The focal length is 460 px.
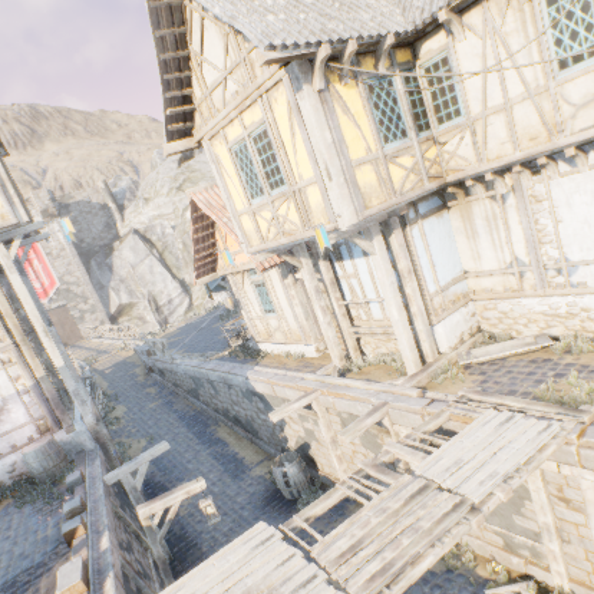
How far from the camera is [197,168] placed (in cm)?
5311

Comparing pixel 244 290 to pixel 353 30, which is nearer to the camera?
pixel 353 30

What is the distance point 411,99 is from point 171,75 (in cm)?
521

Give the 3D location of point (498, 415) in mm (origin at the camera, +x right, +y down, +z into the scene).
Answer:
(3417, 2039, 7779)

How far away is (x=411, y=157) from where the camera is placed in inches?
391

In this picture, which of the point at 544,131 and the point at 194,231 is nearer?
the point at 544,131

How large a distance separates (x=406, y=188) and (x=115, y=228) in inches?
1863

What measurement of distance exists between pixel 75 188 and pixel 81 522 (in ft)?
261

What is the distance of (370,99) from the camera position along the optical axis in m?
9.36

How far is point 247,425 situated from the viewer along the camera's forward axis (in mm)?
17040

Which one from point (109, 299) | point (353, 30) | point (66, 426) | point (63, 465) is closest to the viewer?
point (353, 30)

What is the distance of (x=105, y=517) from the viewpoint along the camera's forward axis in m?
9.31

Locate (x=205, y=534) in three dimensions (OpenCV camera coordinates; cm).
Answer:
(-273, 712, 1304)

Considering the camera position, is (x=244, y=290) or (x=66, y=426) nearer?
(x=66, y=426)

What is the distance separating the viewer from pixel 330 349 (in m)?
12.8

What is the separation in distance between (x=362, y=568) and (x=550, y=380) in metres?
5.12

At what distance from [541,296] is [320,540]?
7.40 meters

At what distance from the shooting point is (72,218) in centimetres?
4872

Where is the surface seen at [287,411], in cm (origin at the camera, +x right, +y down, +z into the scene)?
(-25, 295, 1153)

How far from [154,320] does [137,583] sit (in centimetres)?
4038

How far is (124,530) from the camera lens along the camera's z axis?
11.0m

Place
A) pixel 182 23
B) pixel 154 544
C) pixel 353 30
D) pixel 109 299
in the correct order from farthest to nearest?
pixel 109 299 → pixel 182 23 → pixel 154 544 → pixel 353 30

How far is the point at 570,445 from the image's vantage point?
22.5 ft
